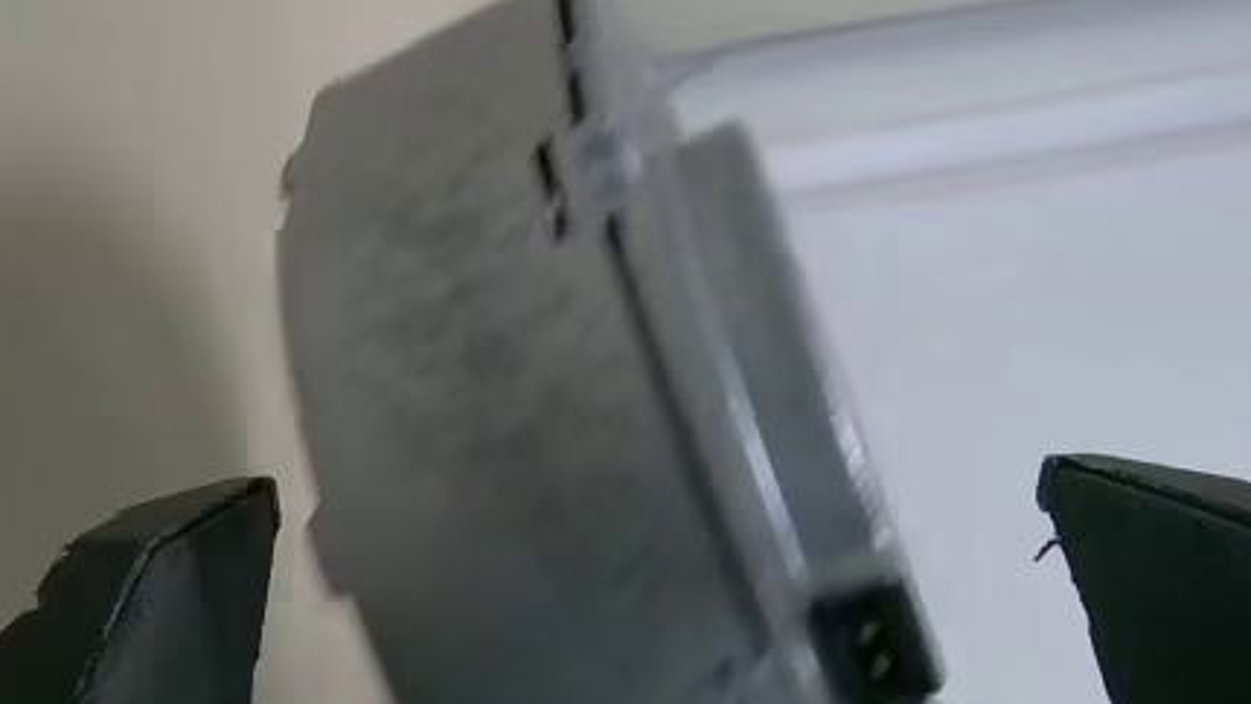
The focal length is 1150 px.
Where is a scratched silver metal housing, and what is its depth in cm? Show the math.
Pixel: (594, 472)
Opposite edges: (351, 595), (844, 416)
Apparent size = √((844 - 351)² + (595 - 416)²) = 524 px
Physical size ≈ 4.4 cm
Distance from the camera = focal length · physical size / apparent size = 1150 · 4.4 / 524 = 9.7 cm
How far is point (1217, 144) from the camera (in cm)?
92.1
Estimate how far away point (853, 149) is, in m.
0.99
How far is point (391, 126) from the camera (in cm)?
10.2
